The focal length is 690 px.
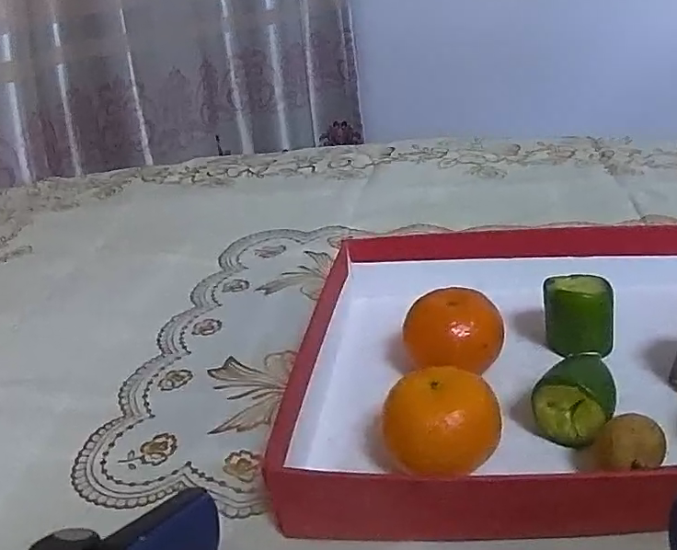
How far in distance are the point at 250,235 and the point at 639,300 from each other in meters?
0.28

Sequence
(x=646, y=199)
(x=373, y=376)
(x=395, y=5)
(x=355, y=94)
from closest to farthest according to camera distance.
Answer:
(x=373, y=376) < (x=646, y=199) < (x=395, y=5) < (x=355, y=94)

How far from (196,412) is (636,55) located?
1.06 metres

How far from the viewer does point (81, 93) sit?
3.259 ft

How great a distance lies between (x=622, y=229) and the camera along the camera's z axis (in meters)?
0.35

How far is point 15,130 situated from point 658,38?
3.353ft

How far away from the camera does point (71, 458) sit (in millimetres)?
288

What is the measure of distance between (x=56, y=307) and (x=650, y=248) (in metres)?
0.37

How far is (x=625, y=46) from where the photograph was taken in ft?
3.54

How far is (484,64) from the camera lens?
1239mm

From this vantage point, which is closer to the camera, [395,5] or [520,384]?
[520,384]

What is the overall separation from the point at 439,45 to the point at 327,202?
850mm

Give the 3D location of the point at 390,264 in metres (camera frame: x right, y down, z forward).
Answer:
(0.028, -0.006, 0.378)

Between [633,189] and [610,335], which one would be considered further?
[633,189]

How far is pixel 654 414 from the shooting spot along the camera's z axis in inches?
10.23

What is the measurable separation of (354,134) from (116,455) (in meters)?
1.23

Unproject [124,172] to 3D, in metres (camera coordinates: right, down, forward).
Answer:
(-0.240, -0.115, 0.737)

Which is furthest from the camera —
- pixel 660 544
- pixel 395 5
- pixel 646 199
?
pixel 395 5

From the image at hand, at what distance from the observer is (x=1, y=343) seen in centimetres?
39.8

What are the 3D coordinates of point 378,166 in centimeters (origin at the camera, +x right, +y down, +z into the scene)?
(3.4, -9.7, 60.5)

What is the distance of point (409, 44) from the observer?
1.30 metres

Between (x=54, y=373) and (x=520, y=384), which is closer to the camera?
(x=520, y=384)

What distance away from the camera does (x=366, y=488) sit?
210 mm
